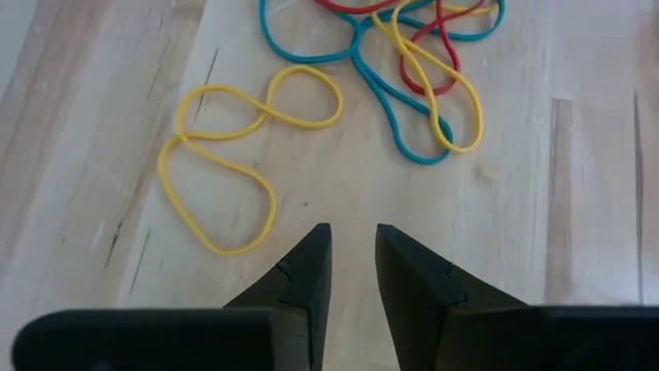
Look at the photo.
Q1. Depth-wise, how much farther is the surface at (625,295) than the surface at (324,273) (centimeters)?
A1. Around 7.5 cm.

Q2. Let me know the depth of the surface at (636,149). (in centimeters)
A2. Around 16.4 cm.

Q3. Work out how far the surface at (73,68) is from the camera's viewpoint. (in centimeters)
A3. Around 15.2 cm.

